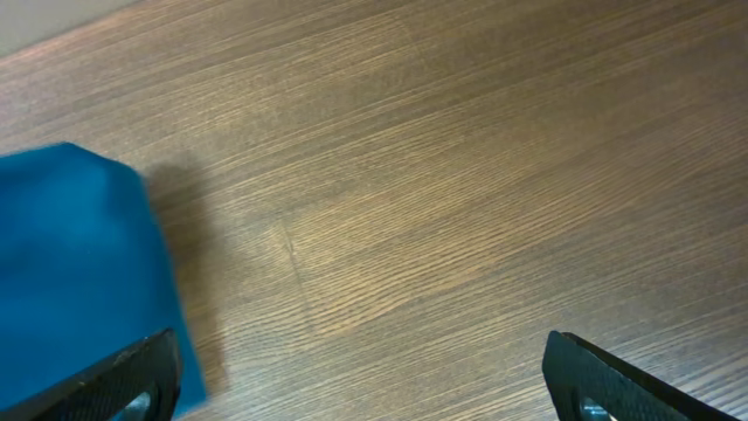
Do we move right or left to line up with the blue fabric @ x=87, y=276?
left

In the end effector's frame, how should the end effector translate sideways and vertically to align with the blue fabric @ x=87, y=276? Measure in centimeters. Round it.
21 centimeters left and 9 centimeters down

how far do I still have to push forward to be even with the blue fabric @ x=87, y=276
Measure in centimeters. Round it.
~16 centimeters

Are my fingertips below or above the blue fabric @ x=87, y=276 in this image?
below

